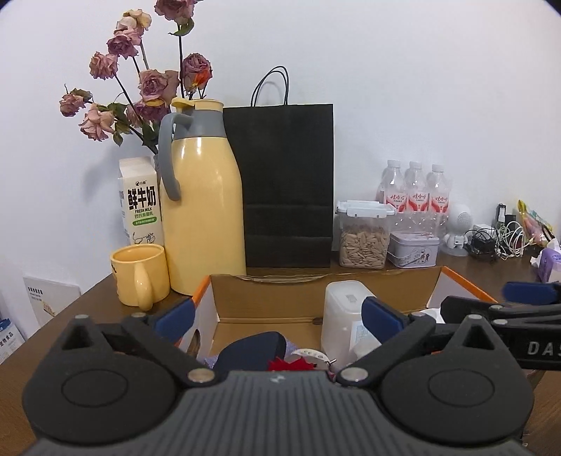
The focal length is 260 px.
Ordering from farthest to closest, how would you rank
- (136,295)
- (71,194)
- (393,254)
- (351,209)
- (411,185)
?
(71,194), (411,185), (393,254), (351,209), (136,295)

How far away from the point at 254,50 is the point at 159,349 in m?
0.680

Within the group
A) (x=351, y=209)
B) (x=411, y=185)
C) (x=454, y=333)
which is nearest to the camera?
(x=454, y=333)

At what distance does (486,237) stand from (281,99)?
0.653m

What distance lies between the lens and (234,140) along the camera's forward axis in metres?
0.504

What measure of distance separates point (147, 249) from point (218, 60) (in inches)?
19.29

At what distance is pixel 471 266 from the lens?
1.656ft

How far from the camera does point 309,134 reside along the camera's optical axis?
0.481 metres

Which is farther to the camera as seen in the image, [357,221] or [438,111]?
[438,111]

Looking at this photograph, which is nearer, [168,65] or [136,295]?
[136,295]

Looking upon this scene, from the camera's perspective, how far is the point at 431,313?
22.4 centimetres

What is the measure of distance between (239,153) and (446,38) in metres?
0.706

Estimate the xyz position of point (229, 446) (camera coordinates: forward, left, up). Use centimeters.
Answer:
(3.7, 0.9, -4.0)

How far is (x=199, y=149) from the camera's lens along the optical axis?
372 mm

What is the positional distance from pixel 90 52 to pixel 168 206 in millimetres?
724

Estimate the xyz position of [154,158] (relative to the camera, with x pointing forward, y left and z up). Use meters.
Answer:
(0.497, 0.266, 0.161)

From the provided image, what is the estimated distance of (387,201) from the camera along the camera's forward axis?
0.577m

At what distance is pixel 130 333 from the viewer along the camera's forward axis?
0.076 m

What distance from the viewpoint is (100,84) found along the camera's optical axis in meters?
0.557

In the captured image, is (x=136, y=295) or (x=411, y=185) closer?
(x=136, y=295)

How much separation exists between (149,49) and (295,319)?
0.764 m

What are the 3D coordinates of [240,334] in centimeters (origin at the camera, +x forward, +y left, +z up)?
(31.3, 5.0, -12.6)

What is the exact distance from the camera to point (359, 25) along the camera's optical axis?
19.80 inches
